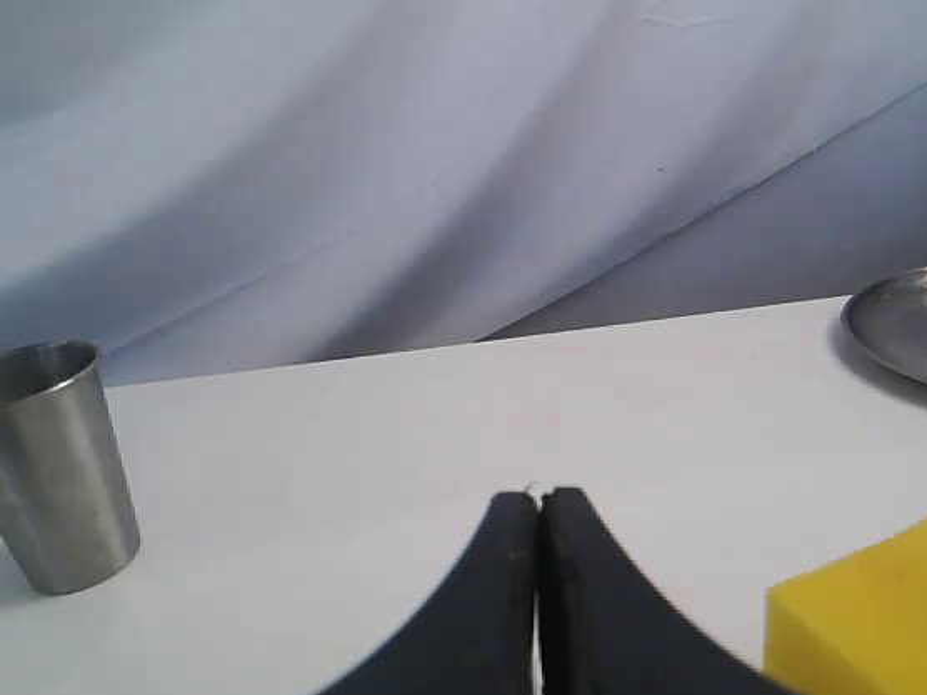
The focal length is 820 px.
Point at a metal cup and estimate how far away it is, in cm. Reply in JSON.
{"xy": [65, 465], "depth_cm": 41.9}
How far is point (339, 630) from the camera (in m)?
0.40
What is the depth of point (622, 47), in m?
0.80
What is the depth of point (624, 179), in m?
0.86
